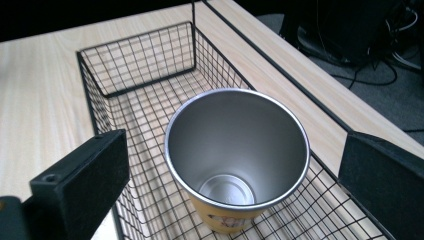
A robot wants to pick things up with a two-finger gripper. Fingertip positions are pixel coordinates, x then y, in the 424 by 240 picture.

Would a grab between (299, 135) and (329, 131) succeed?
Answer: Yes

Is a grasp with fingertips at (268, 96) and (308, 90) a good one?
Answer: Yes

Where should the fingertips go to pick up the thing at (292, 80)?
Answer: [[276, 97], [304, 96]]

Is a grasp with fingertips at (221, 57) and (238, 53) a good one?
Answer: No

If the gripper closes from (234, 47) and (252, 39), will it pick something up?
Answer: Yes

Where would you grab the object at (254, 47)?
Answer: [[251, 55], [266, 51]]

